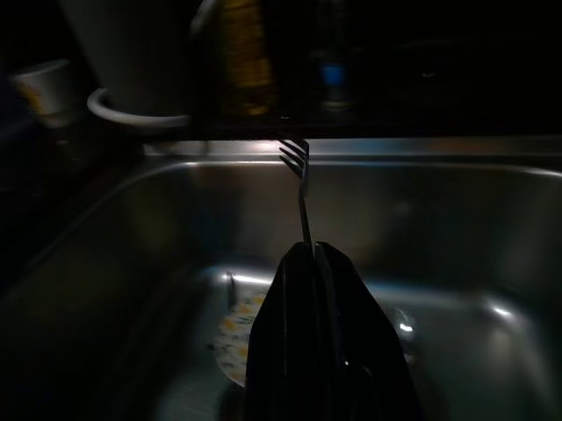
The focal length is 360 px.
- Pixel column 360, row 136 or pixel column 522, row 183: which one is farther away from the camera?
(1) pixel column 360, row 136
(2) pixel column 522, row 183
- (1)
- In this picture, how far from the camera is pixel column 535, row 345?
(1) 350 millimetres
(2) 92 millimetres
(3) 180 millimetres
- (1)
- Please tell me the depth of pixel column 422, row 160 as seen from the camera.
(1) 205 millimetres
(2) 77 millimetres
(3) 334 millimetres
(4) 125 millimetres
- (3)
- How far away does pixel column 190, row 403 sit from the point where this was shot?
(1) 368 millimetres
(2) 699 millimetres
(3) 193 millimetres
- (1)
